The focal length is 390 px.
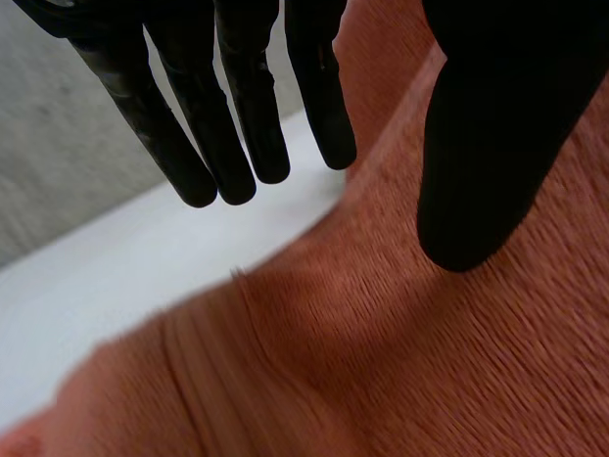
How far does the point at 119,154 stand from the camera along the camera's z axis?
1.859ft

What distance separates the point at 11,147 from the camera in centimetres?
46.7

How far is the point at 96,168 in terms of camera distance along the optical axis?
543 mm

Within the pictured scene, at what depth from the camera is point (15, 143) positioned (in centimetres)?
47.0

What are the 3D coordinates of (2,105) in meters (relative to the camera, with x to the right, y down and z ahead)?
(-0.360, -0.147, 0.459)

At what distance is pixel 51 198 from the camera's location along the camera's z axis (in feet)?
1.647

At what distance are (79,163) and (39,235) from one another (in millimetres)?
108

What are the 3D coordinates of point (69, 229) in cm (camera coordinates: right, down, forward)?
(-31.7, 0.1, 51.7)

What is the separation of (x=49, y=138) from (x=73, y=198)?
3.19 inches

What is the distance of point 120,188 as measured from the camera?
57.0 centimetres

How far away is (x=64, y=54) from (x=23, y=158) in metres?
0.148

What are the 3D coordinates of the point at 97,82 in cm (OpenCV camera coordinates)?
(-28.9, -20.3, 53.7)

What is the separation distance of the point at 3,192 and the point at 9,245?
6.4cm

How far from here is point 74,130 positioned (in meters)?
0.519

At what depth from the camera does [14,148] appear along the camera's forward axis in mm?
470

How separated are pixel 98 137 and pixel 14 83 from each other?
0.354 feet

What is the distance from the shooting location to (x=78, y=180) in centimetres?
52.6
